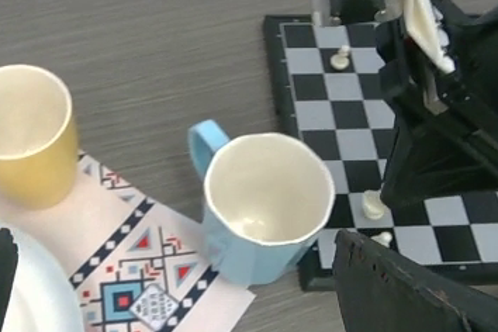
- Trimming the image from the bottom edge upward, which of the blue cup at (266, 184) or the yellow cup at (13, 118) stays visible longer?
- The yellow cup.
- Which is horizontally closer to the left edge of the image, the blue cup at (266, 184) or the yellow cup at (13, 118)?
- The yellow cup.
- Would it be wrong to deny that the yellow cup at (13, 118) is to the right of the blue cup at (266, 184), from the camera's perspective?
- No.
